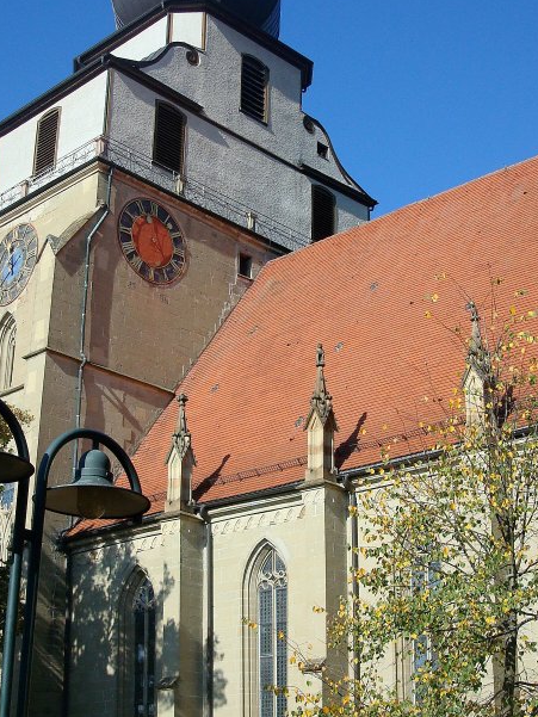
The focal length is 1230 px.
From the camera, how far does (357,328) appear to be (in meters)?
22.9

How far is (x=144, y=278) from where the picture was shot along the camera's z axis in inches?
1049

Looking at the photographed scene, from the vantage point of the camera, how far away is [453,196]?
973 inches

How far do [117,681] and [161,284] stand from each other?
9.07 metres

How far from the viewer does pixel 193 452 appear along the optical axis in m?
22.7

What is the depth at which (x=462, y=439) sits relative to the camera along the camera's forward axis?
12881mm

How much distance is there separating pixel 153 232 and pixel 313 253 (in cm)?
357

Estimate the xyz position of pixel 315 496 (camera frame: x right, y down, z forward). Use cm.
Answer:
(71, 213, 1884)

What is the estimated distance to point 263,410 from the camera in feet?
74.1

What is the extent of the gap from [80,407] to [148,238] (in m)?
4.50

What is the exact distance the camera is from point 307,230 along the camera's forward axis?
101 feet

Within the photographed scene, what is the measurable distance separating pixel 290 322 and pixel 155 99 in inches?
270

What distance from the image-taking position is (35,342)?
80.8 ft

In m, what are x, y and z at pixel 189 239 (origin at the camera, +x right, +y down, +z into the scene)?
(-1.81, -2.69, 27.76)

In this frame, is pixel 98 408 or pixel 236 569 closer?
pixel 236 569

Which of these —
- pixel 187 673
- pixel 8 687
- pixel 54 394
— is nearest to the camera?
pixel 8 687

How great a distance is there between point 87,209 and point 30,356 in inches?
146

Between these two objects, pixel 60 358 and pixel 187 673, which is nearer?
pixel 187 673

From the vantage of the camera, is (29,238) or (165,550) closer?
(165,550)

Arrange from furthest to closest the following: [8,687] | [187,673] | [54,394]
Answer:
[54,394]
[187,673]
[8,687]

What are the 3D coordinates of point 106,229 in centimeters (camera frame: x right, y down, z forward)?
(-346, -274, 2615)

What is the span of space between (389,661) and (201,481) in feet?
17.6

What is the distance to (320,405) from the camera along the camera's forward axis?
19170 mm
